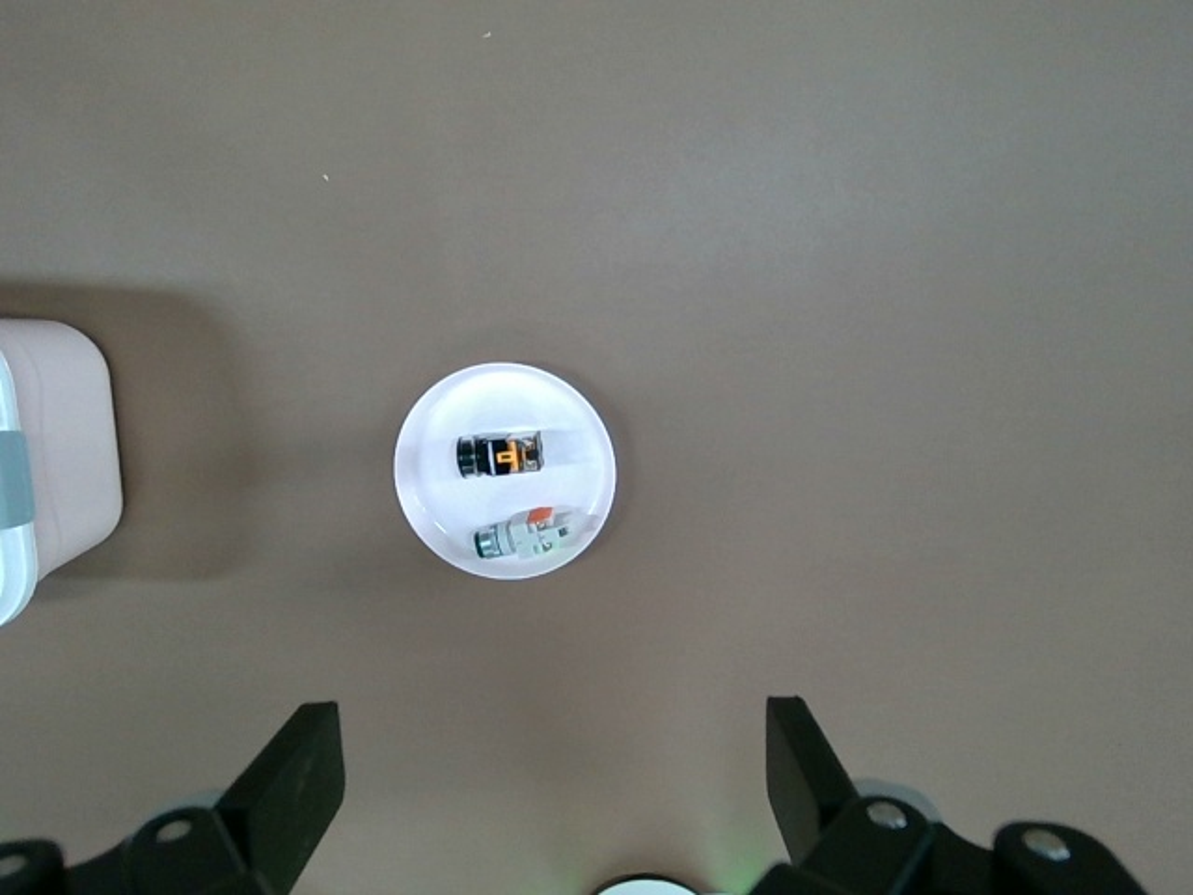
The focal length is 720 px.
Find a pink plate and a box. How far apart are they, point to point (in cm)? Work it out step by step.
Pink plate: at (427, 489), depth ≈ 61.5 cm
Box: at (58, 448), depth ≈ 52.3 cm
Gap across the image ≈ 25.2 cm
Depth gap = 61.5 - 52.3 = 9.2 cm
Straight-line distance = √(gap across the image² + depth gap²) = √(25.2² + 9.2²) = 26.8 cm
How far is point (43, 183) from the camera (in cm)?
58.1
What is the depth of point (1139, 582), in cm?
61.3
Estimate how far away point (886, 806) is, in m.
0.105
